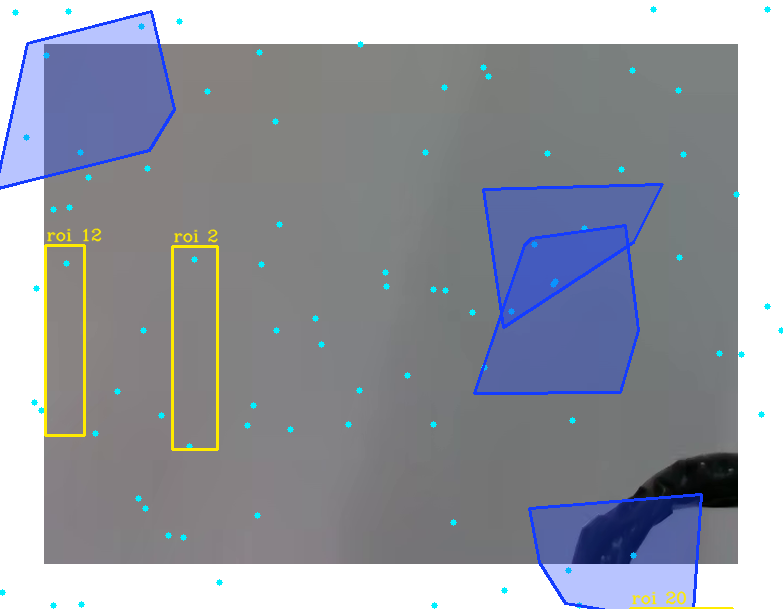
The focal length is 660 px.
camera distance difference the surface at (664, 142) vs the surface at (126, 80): 11.4cm
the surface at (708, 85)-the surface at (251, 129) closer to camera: The surface at (251, 129)
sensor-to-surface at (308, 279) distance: 37.6cm
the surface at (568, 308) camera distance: 43.3cm
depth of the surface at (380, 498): 40.5cm
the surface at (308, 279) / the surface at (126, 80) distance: 13.6cm
